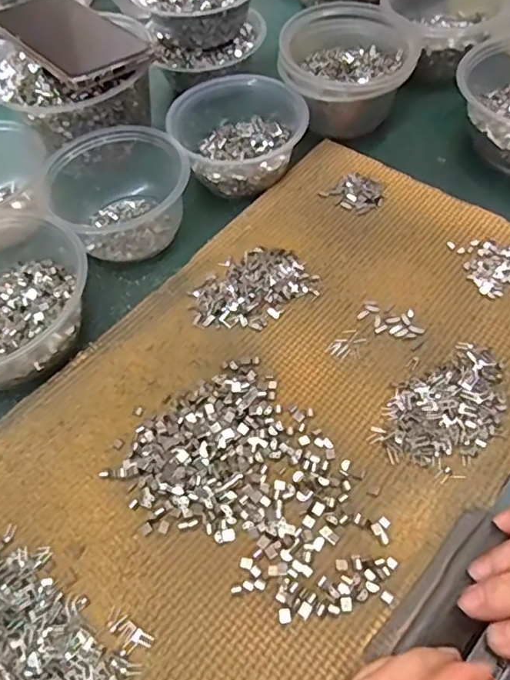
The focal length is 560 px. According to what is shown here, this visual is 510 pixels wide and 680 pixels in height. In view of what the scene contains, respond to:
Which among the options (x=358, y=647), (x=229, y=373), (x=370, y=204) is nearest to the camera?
(x=358, y=647)

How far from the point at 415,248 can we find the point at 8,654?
36.0 centimetres

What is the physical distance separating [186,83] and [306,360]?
33.5 cm

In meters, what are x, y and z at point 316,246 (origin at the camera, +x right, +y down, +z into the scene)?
(0.047, -0.072, 0.431)

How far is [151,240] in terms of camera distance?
1.476ft

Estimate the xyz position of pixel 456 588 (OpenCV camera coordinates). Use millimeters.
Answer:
(101, 125, 288)

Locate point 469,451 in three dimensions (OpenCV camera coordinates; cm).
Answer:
(12.5, 6.5, 33.1)

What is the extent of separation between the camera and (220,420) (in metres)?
0.351

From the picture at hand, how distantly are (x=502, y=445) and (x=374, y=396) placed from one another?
3.08 inches

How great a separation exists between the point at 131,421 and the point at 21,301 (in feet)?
0.411

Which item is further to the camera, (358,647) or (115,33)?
(115,33)

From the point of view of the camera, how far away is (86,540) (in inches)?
12.71

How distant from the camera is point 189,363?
385 millimetres

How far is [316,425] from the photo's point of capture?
35.0 centimetres

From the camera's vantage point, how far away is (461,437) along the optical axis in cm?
33.4

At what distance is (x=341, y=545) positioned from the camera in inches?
12.15

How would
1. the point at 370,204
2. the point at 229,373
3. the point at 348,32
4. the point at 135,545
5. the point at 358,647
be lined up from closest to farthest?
1. the point at 358,647
2. the point at 135,545
3. the point at 229,373
4. the point at 370,204
5. the point at 348,32

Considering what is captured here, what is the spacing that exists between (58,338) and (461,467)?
26.8 cm

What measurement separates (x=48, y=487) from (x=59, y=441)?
1.16 inches

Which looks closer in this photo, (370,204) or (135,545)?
(135,545)

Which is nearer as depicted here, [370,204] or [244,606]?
[244,606]

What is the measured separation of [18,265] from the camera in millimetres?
424

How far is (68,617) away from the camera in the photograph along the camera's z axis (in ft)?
0.981
